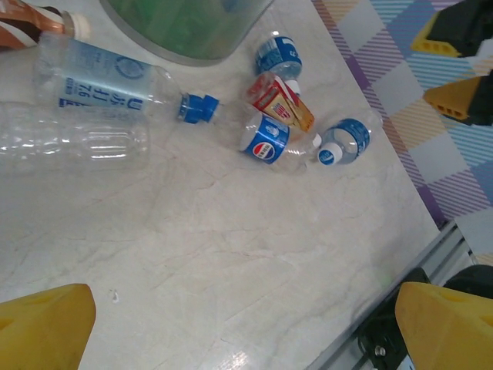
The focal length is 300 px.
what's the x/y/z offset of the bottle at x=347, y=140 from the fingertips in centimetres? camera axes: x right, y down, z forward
(15.5, -10.2, 35.5)
